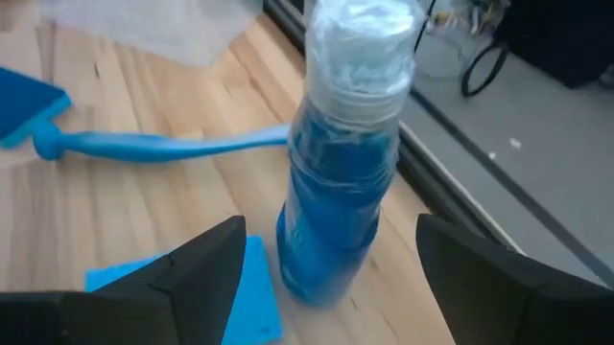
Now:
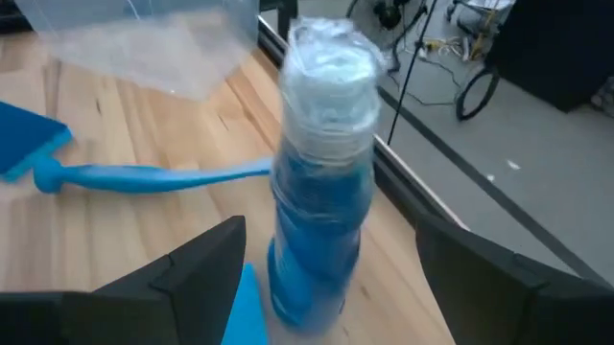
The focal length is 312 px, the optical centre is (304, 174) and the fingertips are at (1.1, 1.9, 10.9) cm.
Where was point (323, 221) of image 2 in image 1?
[345, 191]
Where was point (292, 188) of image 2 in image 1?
[313, 155]
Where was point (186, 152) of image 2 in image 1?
[190, 121]
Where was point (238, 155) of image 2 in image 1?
[244, 125]
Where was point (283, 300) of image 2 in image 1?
[293, 272]
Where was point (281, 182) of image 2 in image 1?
[301, 149]
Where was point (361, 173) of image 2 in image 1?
[389, 141]
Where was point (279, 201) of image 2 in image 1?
[297, 169]
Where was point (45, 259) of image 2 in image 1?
[49, 228]
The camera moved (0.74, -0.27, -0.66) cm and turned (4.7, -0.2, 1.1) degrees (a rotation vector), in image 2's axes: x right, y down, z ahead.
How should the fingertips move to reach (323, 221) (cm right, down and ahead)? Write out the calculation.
Match in image 1: (345, 191)
Lens distortion: small
With the camera's turn undone = (345, 191) rotated by (-4.7, 0.2, -1.1) degrees = (347, 216)
Shift in x = 347 - 323 = 24 px
Pixels from centre = 347 - 304 = 43 px
Depth = (focal length * move right - pixels from centre * move ahead) / shift = (312 * 0.74 - 43 * (-0.66)) / 24 = (230.88 - (-28.38)) / 24 = 259.26 / 24 = 10.8 cm
Right of the camera = (x - centre x) * depth / focal length = (323 - 304) * 10.8 / 312 = 0.7 cm
Down from the camera = (y - centre y) * depth / focal length = (221 - 174) * 10.8 / 312 = 1.6 cm
From the fingertips = (right, down, depth) - fingertips = (0.7, 1.6, 10.8) - (1.1, 1.9, 10.9) = (-0.4, -0.3, -0.1) cm
Between the fingers? yes
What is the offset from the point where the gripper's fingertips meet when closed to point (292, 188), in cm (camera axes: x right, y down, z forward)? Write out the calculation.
Match in image 1: (313, 155)
Lens distortion: small
With the camera's turn undone = (313, 155) rotated by (-4.7, 0.2, -1.1) degrees = (314, 180)
Shift in x = 314 - 292 = 22 px
Pixels from centre = 314 - 304 = 10 px
Depth = (focal length * move right - pixels from centre * move ahead) / shift = (312 * 0.74 - 10 * (-0.66)) / 22 = (230.88 - (-6.6)) / 22 = 237.48 / 22 = 10.8 cm
Right of the camera = (x - centre x) * depth / focal length = (292 - 304) * 10.8 / 312 = -0.4 cm
Down from the camera = (y - centre y) * depth / focal length = (188 - 174) * 10.8 / 312 = 0.5 cm
From the fingertips = (right, down, depth) - fingertips = (-0.4, 0.5, 10.8) - (1.1, 1.9, 10.9) = (-1.5, -1.4, -0.1) cm
Between the fingers? maybe
